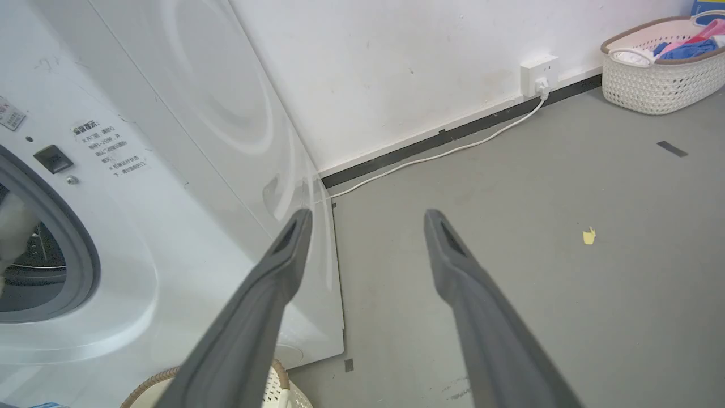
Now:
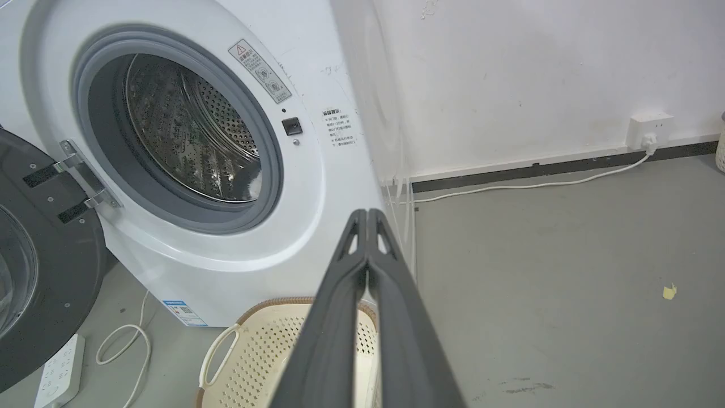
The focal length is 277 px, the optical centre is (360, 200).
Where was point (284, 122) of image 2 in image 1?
[38, 156]
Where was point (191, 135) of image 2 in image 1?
out of view
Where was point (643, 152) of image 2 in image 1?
[538, 97]
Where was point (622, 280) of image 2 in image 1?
[542, 234]
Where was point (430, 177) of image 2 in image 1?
[341, 167]
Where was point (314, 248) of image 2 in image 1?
[173, 307]
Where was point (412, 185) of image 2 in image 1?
[322, 180]
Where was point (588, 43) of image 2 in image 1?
out of view
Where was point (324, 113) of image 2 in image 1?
[76, 131]
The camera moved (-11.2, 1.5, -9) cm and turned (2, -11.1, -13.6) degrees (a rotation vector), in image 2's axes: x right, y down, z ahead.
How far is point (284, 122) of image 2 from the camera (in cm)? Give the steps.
In image 1: (38, 156)
Lens distortion: too large to triangulate
Depth by eye ≈ 36.2 cm
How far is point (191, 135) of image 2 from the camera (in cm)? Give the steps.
In image 1: out of view, so can't triangulate
Depth by eye ≈ 60.1 cm
